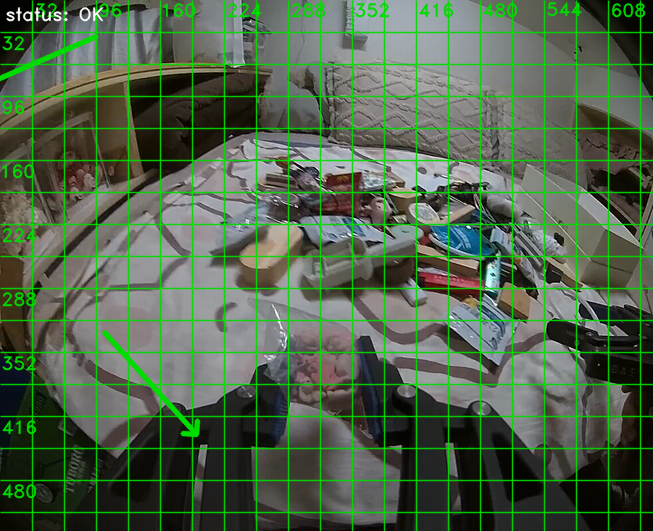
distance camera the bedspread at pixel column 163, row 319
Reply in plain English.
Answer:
Estimated at 18.2 cm.
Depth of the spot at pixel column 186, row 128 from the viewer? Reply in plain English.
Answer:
It's about 46.9 cm away.
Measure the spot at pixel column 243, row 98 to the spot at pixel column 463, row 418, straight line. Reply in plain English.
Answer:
approx 98.0 cm
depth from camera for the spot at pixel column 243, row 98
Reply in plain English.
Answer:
About 68.0 cm from the camera.
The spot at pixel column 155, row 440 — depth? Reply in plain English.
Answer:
4.8 cm from the camera.
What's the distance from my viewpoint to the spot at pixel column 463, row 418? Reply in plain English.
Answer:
6.2 cm, roughly.
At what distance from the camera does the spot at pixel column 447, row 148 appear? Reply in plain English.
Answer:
76.8 cm from the camera.
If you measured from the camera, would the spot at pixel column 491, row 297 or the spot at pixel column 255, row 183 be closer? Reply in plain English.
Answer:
The nearer one is the spot at pixel column 491, row 297.
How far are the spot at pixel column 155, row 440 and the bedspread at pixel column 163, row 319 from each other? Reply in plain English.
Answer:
Somewhere around 16.2 cm.
